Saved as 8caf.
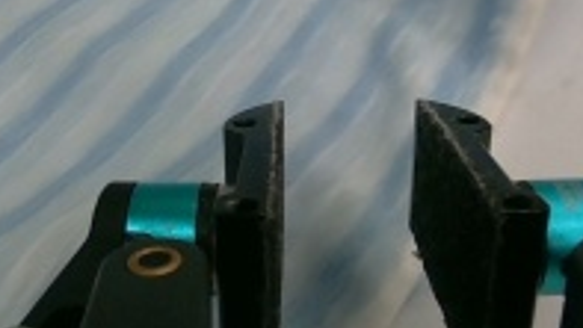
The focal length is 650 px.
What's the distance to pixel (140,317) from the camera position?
0.061 meters
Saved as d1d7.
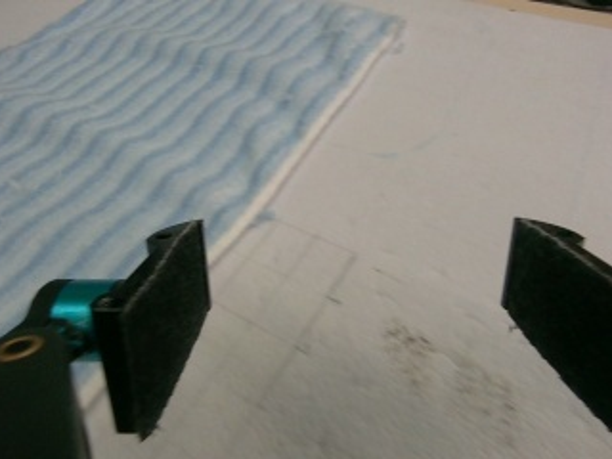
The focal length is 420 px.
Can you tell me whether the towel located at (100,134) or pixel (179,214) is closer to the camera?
pixel (179,214)
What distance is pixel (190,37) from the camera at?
0.313 meters
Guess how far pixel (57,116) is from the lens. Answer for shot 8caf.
0.143 meters
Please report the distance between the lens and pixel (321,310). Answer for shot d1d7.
0.161 meters
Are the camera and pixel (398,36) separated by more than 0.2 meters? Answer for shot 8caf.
no
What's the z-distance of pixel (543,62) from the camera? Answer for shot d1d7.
0.264 meters
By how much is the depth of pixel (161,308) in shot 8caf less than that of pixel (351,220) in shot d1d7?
0.127 meters
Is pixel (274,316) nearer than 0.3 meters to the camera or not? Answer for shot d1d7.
yes
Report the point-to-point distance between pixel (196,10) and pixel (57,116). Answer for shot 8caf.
0.043 meters
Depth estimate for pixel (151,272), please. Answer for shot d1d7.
0.076 meters
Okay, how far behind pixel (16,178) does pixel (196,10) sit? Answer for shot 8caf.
0.025 meters
